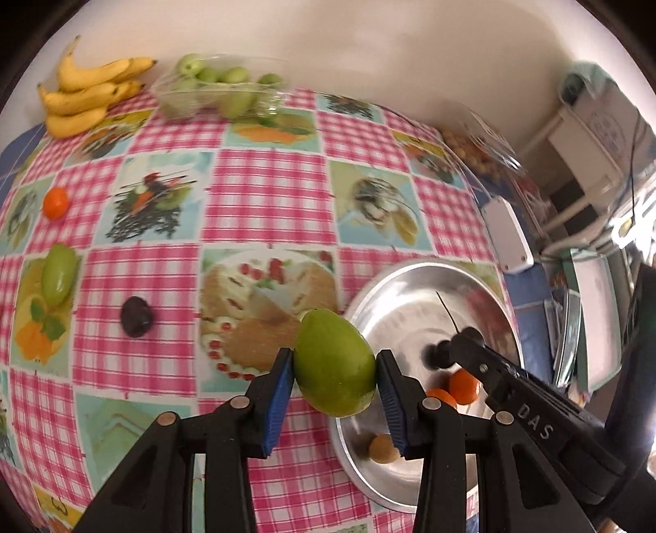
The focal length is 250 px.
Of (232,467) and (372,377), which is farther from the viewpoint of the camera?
(372,377)

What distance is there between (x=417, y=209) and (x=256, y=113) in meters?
0.237

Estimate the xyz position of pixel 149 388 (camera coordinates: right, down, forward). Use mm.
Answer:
(-135, 74, 139)

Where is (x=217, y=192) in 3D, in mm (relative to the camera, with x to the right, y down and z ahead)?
(-111, -93, 212)

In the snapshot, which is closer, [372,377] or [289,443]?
[372,377]

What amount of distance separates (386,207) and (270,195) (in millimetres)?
129

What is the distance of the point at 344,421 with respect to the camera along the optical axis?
16.7cm

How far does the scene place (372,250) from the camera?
9.50 inches

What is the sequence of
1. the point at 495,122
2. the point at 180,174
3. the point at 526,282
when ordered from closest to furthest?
1. the point at 180,174
2. the point at 526,282
3. the point at 495,122

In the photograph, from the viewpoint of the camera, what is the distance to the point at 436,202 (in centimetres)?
30.7

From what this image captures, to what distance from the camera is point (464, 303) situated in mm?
247

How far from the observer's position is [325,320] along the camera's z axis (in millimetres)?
115

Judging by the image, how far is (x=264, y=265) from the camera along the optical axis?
7.95 inches

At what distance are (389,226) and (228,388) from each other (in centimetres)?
21.9

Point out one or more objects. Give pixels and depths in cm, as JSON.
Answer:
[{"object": "green mango", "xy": [334, 362], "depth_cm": 10.4}, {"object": "tablecloth", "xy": [266, 188], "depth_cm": 23.0}]

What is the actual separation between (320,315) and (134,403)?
0.161 meters

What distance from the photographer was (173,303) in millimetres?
168

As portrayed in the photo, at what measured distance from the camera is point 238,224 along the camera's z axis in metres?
0.208
